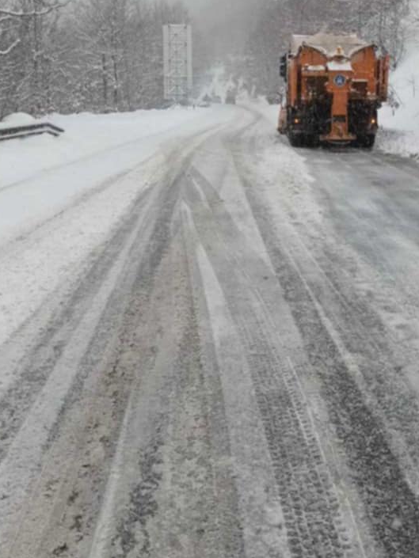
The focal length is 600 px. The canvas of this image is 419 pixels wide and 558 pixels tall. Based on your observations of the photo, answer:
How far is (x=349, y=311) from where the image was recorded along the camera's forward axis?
3.78 m

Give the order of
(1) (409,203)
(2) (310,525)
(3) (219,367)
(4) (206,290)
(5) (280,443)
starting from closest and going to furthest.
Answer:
(2) (310,525) → (5) (280,443) → (3) (219,367) → (4) (206,290) → (1) (409,203)

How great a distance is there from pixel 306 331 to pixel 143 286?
1343mm

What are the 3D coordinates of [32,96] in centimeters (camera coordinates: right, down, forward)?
(-1120, -1168, 3985)

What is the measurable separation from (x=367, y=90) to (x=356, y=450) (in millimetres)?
13238

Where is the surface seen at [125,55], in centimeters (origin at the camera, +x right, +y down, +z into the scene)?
(-682, -1847, 5083)

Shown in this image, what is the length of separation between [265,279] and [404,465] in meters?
2.32

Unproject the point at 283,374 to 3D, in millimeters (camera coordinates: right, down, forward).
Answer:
(372, 474, 2973)

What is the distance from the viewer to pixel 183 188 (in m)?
8.26

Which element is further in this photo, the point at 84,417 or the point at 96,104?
the point at 96,104

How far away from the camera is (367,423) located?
8.23 feet

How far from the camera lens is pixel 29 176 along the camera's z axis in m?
10.1

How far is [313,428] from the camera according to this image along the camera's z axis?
249cm

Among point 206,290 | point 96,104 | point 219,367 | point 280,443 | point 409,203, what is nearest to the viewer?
point 280,443

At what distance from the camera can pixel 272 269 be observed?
4641mm

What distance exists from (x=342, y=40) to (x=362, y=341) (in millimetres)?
13243

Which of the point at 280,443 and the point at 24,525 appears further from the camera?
the point at 280,443

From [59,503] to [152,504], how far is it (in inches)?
12.5

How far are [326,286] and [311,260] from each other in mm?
657

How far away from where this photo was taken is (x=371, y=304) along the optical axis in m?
3.90

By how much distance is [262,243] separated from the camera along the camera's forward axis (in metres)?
5.39

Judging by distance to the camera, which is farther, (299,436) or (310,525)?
(299,436)

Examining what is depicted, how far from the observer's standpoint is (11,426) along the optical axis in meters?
2.62
